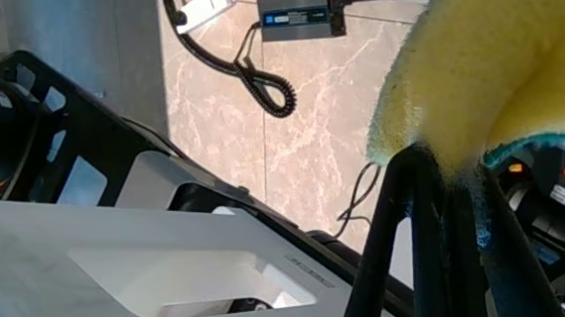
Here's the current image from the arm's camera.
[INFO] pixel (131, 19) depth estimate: 202.2 cm
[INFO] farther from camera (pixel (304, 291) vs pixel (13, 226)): pixel (304, 291)
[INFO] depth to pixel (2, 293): 23.8 cm
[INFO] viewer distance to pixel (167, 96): 198.5 cm
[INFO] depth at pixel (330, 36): 147.5 cm
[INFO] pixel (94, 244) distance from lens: 31.3 cm
